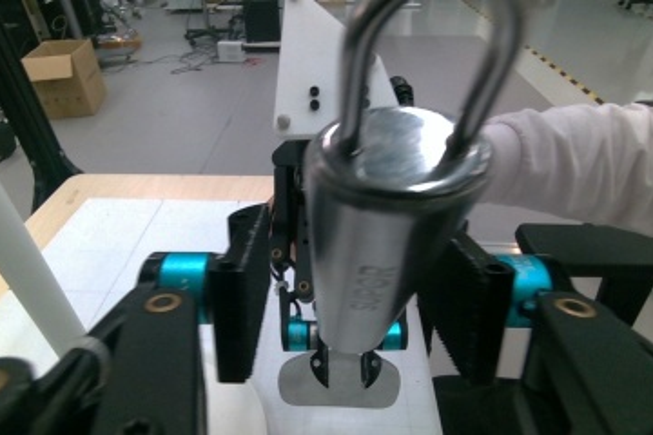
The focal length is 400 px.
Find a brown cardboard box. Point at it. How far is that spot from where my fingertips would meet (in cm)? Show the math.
Where the fingertips would meet: pixel (338, 243), depth ≈ 11.4 cm
Brown cardboard box: pixel (60, 64), depth ≈ 208.9 cm
Forward = object depth - fingertip depth = 208.9 - 11.4 = 197.5 cm
Right of the fingertips ≈ -131.6 cm
Down from the fingertips ≈ -82.8 cm
Straight-line distance = sqrt(forward^2 + right^2 + down^2) = sqrt(197.5^2 + (-131.6)^2 + (-82.8)^2) = 251.4 cm
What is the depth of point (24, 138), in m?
1.228
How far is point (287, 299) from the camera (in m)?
0.202
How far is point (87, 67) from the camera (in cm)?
230.9
